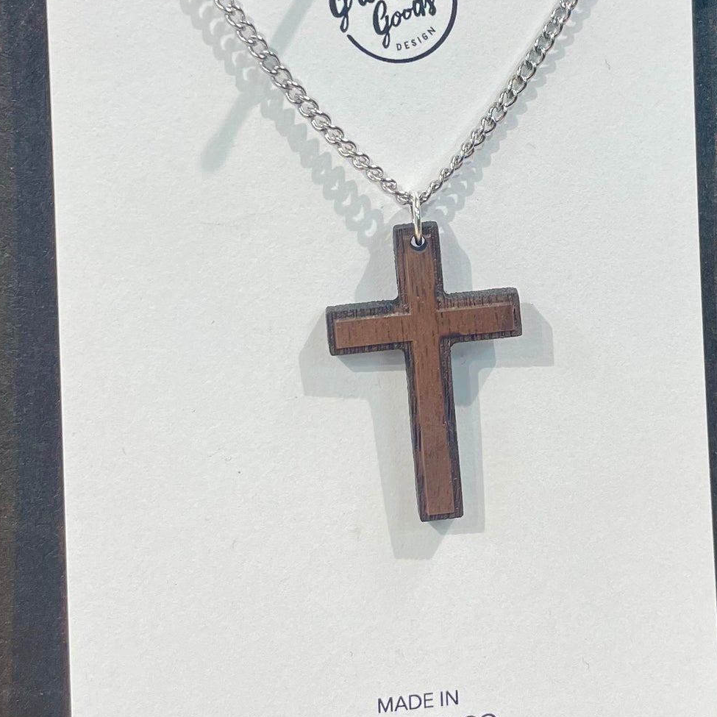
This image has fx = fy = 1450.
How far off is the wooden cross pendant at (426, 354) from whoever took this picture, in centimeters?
approx. 17.4 centimeters
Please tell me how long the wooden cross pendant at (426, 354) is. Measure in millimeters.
approx. 36 millimeters
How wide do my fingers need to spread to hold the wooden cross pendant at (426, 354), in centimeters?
approx. 2.2 centimeters
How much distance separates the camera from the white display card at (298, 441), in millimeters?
approx. 175 millimeters
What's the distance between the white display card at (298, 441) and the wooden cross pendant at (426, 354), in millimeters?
approx. 19 millimeters
